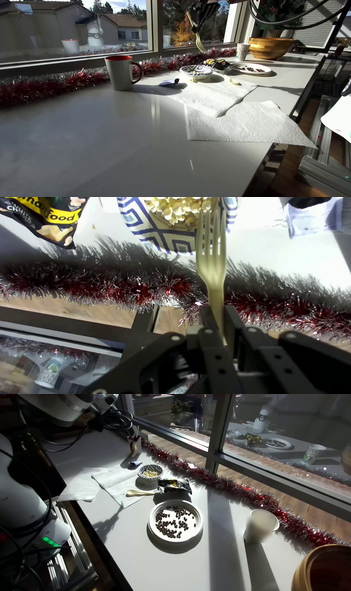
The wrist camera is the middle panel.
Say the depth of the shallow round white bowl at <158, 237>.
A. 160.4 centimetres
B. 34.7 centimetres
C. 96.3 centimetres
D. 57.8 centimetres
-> B
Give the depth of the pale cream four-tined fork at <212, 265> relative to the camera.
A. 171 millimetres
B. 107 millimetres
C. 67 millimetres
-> A
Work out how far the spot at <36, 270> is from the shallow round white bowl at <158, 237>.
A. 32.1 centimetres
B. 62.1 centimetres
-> A
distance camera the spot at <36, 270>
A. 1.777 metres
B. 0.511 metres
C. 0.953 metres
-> B
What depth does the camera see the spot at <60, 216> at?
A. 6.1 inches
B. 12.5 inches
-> B
